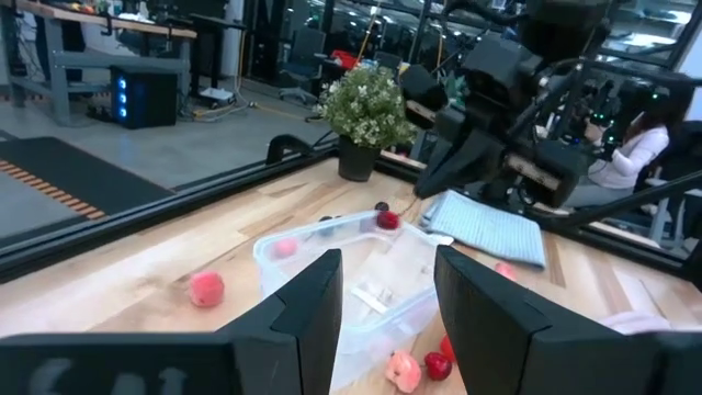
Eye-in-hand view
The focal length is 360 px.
Q1. Teleop question: on the wrist feed, do I drive up or down to aim at the cherry near (440, 367)?
A1. Down.

Q2. lateral delta fingertips to the cherry near (440, 367)
Answer in millimetres.
A2. 61 mm to the right.

Q3. How far does the cherry near (440, 367) lie from the point of view of this shot in millimetres?
A3. Around 296 mm.

